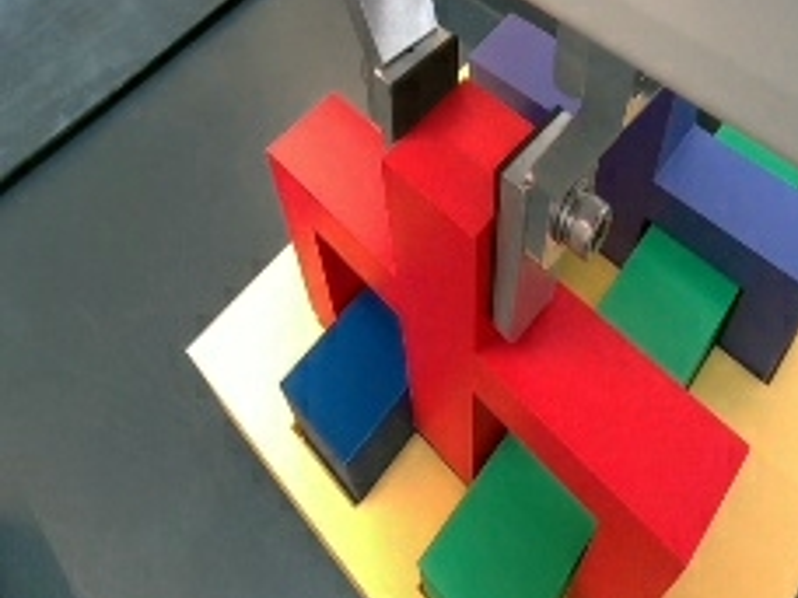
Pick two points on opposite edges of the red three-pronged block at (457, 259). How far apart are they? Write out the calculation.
Actual size ≈ 16.3 cm
Edge pixels: (323, 105), (699, 538)
Size in the image = √((699 - 323)² + (538 - 105)²) = 573 px
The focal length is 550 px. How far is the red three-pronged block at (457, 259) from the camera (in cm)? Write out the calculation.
Distance from the camera = focal length · actual size / size in the image = 550 · 16.3 / 573 = 15.6 cm
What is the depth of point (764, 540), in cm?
19.2
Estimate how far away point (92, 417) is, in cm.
29.3
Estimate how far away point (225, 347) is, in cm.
23.9
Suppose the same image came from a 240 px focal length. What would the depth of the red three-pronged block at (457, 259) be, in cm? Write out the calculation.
Distance from the camera = focal length · actual size / size in the image = 240 · 16.3 / 573 = 6.8 cm
